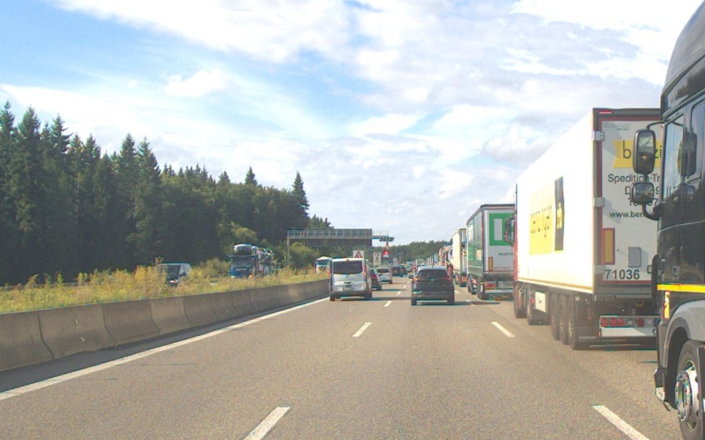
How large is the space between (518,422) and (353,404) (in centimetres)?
215

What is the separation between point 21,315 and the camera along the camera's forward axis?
56.3ft

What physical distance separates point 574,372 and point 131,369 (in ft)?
22.0

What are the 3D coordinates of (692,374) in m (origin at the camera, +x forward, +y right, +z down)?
(8.47, 2.90, 1.26)

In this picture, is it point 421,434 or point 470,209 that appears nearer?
point 421,434

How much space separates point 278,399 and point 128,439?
9.62ft

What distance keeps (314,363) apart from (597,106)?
6045mm

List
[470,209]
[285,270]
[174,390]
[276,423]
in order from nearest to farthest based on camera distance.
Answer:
[276,423] < [174,390] < [470,209] < [285,270]

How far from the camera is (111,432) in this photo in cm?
976

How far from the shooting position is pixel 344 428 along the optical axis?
9828mm

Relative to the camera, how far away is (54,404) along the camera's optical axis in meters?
11.8

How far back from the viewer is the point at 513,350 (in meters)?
18.5

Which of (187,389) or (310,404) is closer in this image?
(310,404)

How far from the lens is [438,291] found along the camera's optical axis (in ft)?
133

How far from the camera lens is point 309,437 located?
9381 millimetres

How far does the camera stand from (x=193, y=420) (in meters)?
10.4

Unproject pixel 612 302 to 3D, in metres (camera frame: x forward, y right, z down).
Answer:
(18.03, 4.68, 1.42)

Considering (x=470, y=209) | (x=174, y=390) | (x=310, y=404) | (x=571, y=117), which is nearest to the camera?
(x=310, y=404)

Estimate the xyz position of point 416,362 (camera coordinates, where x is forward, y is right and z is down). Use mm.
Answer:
(16556, 1039, 2220)

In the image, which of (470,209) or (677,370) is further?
(470,209)

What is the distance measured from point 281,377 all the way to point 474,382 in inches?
111

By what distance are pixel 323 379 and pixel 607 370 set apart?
14.4 feet

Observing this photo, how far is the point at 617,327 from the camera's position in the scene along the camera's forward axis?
16303 mm
